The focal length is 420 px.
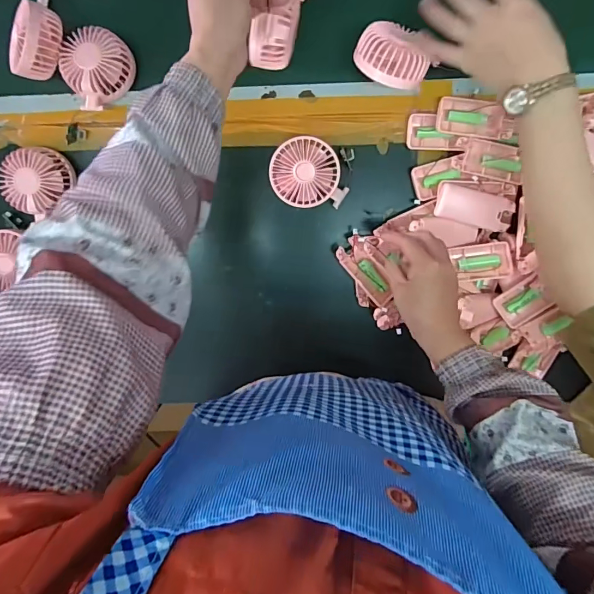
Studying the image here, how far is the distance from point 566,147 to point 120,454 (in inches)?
17.28

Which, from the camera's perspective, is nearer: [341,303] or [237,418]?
[237,418]

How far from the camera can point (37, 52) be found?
1.528ft

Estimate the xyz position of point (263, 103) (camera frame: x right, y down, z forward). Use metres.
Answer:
(-0.044, -0.254, 0.517)

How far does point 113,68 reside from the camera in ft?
1.61

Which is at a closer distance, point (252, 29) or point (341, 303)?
point (252, 29)

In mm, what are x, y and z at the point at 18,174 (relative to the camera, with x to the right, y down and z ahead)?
(-363, -163, 522)

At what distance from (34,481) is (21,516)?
0.02 m

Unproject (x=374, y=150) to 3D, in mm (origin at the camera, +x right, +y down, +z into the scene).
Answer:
(107, -207, 562)

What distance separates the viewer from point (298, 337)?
2.529 ft

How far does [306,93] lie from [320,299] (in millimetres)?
365

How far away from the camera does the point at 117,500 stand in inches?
8.40

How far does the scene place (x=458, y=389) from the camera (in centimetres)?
41.2

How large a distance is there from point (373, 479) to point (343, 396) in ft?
0.42

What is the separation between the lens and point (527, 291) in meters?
0.54

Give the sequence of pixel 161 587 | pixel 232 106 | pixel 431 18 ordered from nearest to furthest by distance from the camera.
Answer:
pixel 161 587, pixel 431 18, pixel 232 106

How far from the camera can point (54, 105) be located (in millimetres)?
616

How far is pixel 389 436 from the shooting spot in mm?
319

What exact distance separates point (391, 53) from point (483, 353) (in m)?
0.34

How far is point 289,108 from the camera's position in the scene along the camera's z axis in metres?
0.53

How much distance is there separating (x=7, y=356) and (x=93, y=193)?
129 millimetres

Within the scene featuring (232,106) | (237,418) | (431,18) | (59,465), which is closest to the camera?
(59,465)

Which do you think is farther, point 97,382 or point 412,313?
point 412,313
